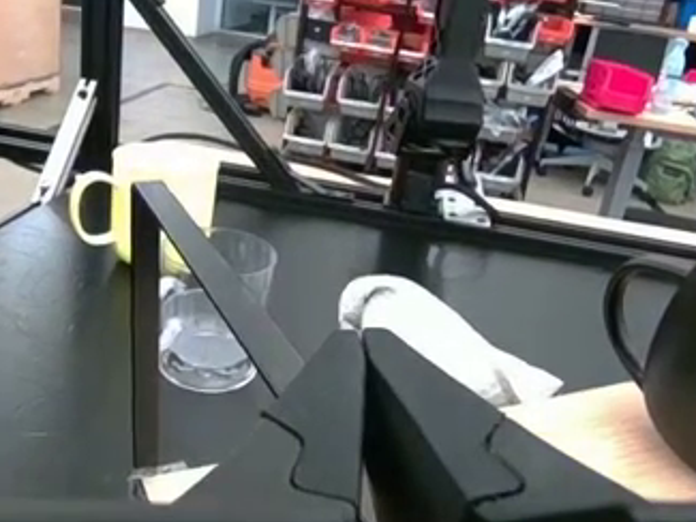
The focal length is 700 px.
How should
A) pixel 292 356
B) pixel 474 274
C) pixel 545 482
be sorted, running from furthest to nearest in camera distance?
pixel 474 274 → pixel 292 356 → pixel 545 482

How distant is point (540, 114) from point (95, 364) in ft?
7.146

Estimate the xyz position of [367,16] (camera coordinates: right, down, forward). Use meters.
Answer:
(0.061, -0.828, 2.327)

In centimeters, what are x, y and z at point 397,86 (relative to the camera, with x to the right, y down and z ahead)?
(15.8, -58.0, 230.8)

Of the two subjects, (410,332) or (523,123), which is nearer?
(410,332)

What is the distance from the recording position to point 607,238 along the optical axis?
2.565 ft

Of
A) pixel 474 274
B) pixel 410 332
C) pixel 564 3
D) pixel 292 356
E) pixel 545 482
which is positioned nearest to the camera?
pixel 545 482

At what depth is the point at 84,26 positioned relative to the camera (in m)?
0.699

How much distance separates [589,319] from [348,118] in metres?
1.822

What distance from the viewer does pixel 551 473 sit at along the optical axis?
6.4 centimetres

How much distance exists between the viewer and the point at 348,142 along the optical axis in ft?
7.799

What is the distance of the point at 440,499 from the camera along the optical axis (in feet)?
0.222

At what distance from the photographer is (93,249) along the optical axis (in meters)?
0.588

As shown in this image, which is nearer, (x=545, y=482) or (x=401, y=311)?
(x=545, y=482)

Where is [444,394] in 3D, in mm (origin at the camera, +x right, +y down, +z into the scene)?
(11, 15, 82)

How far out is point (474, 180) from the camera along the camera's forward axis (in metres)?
0.776

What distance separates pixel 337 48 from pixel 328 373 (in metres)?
2.316

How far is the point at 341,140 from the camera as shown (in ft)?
7.774

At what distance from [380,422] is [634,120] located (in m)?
2.275

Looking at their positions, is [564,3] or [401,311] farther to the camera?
[564,3]

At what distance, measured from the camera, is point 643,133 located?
2.393 metres

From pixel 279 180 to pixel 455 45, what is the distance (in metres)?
0.230

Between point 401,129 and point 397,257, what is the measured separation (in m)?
0.146
